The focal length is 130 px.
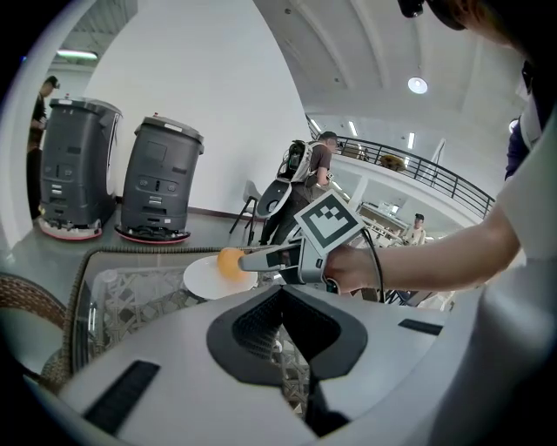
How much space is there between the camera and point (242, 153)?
5.995 ft

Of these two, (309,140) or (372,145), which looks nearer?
(309,140)

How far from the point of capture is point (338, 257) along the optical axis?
158 millimetres

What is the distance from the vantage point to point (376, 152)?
3.539m

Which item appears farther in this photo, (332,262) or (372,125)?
(372,125)

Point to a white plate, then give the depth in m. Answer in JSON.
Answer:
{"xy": [201, 277], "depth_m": 0.221}

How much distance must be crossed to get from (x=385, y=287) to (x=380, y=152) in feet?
17.210

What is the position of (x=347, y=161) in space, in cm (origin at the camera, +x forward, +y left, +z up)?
(371.4, -219.2, 193.9)

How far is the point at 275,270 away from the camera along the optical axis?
6.97 inches

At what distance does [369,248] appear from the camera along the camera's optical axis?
14.9 cm

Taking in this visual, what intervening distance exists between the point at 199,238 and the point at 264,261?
143.6 centimetres

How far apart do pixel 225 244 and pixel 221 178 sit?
3.318ft

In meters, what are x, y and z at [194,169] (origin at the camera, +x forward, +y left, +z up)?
(0.991, 0.741, 0.462)

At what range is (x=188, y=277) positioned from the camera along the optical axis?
0.689ft

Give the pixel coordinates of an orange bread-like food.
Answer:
[229, 261]

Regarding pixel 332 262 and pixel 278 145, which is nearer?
pixel 332 262

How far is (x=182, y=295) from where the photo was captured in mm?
195

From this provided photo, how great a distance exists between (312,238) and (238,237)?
5.574 ft

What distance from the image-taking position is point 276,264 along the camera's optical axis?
0.579 feet
